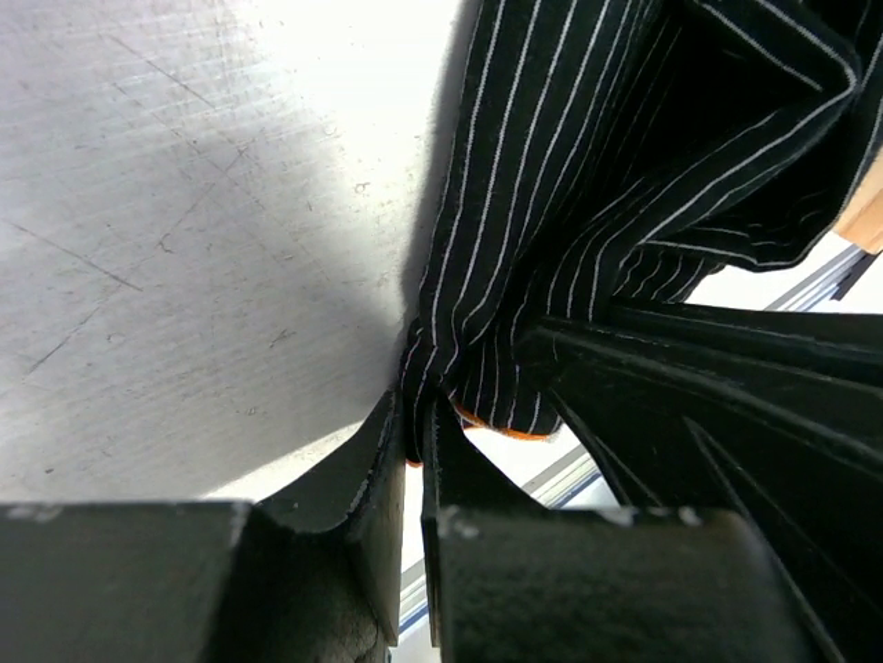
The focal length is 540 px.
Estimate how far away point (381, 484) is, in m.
0.085
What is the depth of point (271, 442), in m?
0.129
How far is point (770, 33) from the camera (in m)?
0.088
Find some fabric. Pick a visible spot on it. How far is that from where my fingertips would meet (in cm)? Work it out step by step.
Where the fingertips would meet: at (420, 400), depth ≈ 14.9 cm
Fabric: at (649, 144), depth ≈ 11.5 cm
Forward = object depth - fingertip depth = 11.5 - 14.9 = -3.4 cm
Right of the fingertips ≈ 5.0 cm
Down from the fingertips ≈ -5.8 cm
Distance = sqrt(forward^2 + right^2 + down^2) = sqrt((-3.4)^2 + 5.0^2 + (-5.8)^2) = 8.4 cm
